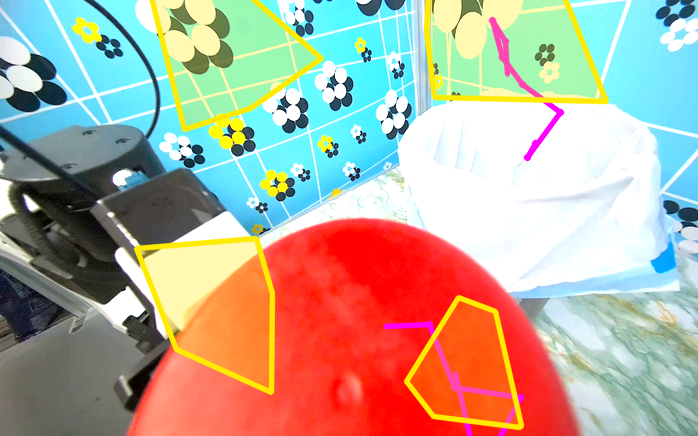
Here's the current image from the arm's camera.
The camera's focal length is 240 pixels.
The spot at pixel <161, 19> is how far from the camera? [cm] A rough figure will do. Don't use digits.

Forty-three centimetres.

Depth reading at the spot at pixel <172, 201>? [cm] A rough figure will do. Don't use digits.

Eight centimetres.

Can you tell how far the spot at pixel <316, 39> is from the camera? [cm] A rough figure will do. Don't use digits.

Fifty-six centimetres.

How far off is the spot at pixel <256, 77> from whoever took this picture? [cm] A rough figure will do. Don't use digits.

Fifty-three centimetres.

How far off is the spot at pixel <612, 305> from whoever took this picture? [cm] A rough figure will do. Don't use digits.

Thirty-eight centimetres.

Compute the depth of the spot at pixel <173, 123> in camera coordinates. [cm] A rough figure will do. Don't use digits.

Forty-nine centimetres.

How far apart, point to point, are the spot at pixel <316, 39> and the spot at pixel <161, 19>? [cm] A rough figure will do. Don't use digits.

Twenty-nine centimetres.

